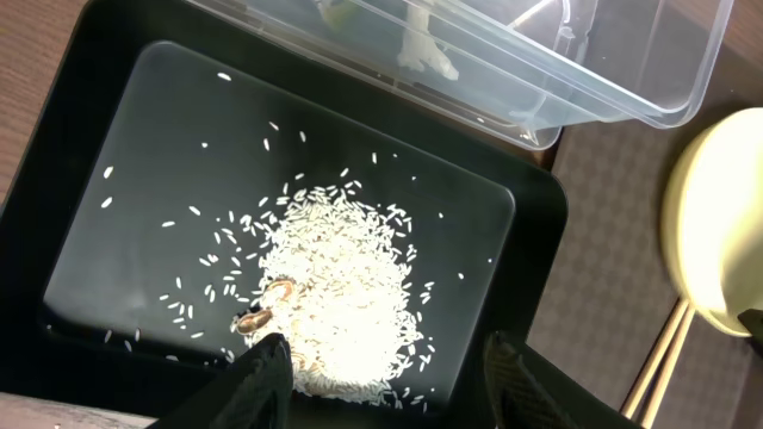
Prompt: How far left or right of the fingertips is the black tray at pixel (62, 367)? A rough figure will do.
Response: Probably 16cm left.

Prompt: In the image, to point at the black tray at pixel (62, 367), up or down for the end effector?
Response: Needs to go down.

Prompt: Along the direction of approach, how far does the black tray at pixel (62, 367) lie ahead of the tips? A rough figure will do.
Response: 6cm forward.

